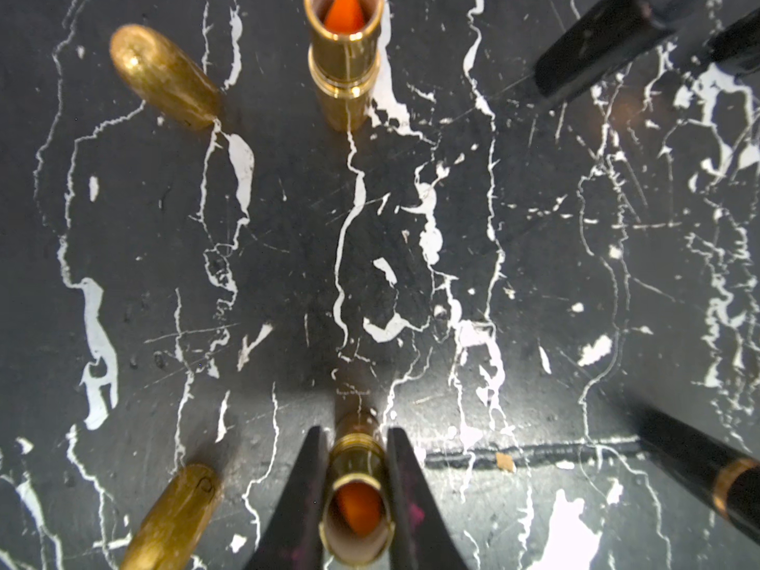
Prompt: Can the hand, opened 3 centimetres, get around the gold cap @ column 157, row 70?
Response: Yes

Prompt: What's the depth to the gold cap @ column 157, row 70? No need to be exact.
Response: 10 centimetres

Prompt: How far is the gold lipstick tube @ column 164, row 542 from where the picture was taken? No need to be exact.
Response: 10 centimetres

